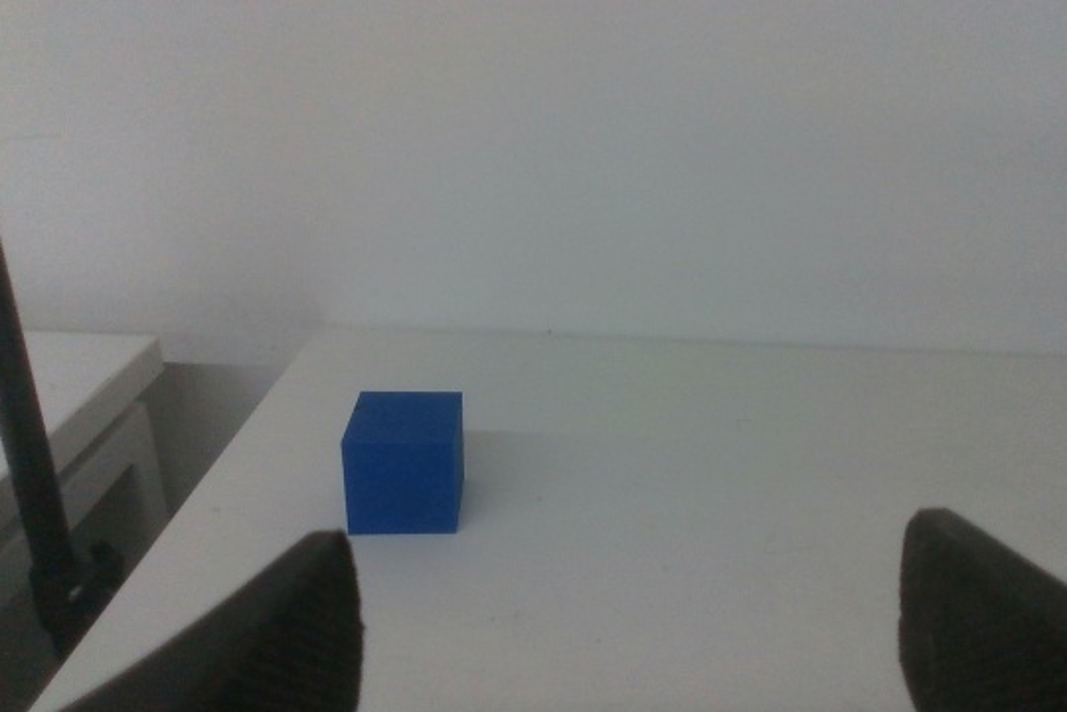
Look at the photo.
Toward the blue cube located at (404,434), how far does the dark vertical pole located at (4,356) need to go in each camera direction: left/right, up/down, forward/back?
Answer: right by 19.0 cm / down by 3.6 cm / back by 0.4 cm
Is the gripper opening of 2.5 cm wide enough to fit around the blue cube located at (404,434)? (Y/N)
Answer: N
